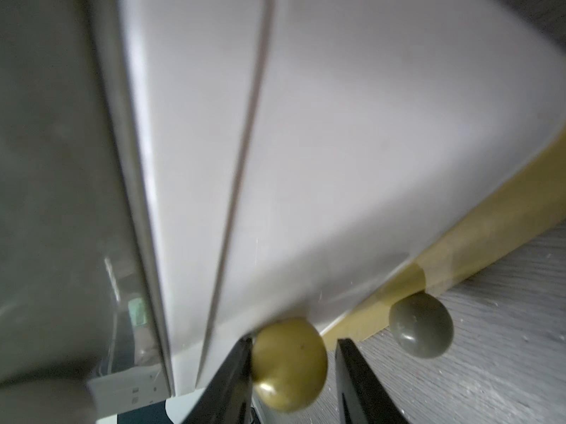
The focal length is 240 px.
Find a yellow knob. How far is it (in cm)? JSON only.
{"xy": [288, 349], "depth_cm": 7.9}
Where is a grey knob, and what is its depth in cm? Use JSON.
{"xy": [420, 321], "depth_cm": 10.7}
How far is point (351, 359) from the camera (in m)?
0.079
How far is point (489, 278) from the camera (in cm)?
12.1
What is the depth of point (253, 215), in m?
0.045
